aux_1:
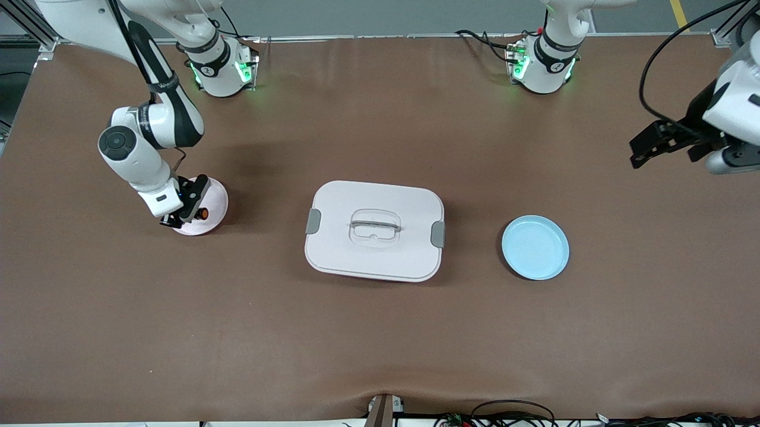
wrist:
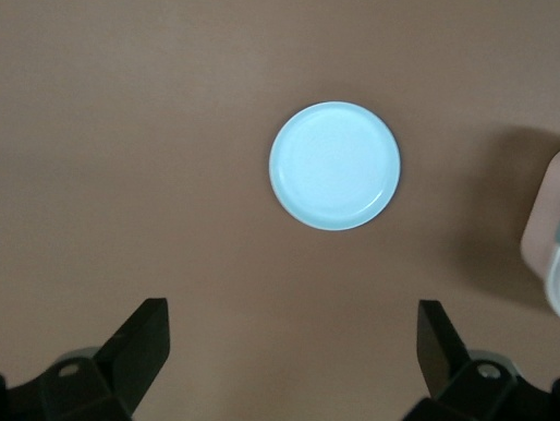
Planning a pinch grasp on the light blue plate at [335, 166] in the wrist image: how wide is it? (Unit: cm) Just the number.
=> 18.8
